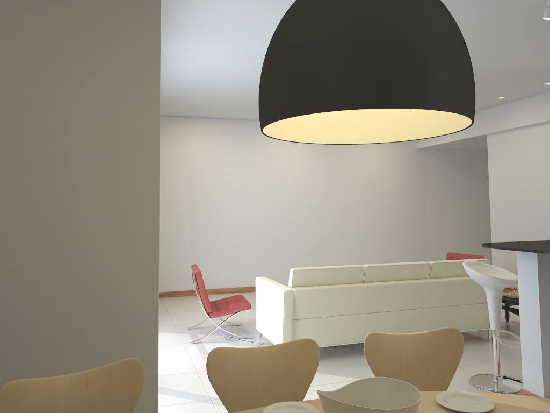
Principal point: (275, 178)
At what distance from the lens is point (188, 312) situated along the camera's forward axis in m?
7.03

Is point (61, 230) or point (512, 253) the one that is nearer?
point (61, 230)

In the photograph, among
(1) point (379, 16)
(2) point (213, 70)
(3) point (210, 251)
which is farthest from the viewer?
(3) point (210, 251)

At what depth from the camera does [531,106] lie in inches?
287

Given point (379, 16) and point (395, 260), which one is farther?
point (395, 260)

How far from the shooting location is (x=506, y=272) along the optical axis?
13.6 ft

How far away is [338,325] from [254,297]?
3.66 meters

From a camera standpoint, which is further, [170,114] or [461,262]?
[170,114]

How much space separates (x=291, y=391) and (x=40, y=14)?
2.29 meters

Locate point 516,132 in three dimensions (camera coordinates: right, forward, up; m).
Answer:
(3.89, 7.65, 0.75)

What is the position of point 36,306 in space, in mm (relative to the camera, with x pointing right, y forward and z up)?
(-1223, 2436, -654)

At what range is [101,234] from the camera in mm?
2556

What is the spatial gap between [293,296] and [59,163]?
2649 mm

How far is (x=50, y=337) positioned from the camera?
2446mm

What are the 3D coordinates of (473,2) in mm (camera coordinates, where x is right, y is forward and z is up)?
(1664, 3975, 1465)

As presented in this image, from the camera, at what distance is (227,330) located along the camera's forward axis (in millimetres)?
5866

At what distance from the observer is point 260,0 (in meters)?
3.89

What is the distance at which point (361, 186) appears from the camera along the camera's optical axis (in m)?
9.61

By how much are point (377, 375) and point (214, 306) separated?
380cm

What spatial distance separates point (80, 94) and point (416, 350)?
218 cm

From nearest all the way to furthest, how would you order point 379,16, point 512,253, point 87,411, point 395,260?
point 379,16 → point 87,411 → point 512,253 → point 395,260

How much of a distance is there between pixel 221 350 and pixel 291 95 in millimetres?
1316

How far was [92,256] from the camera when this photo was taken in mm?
2535
